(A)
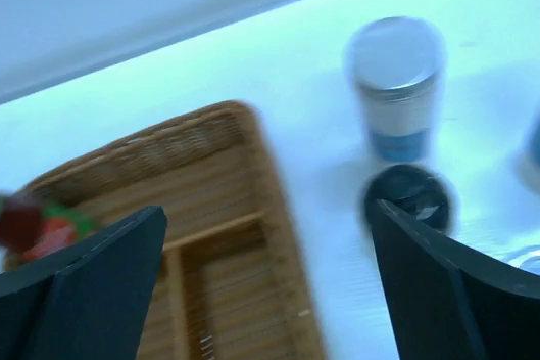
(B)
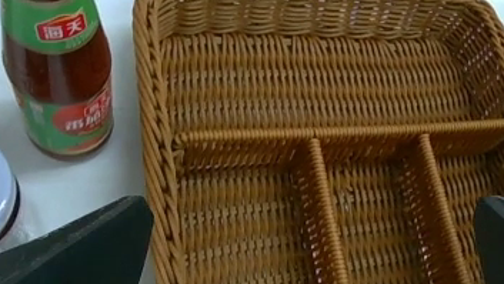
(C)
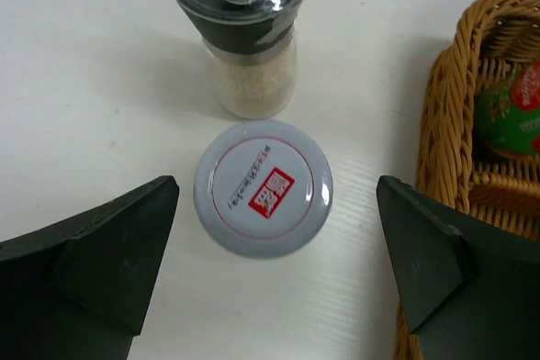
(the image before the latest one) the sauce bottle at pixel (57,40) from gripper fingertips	16.9 centimetres.
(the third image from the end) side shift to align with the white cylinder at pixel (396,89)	Right by 7.7 centimetres.
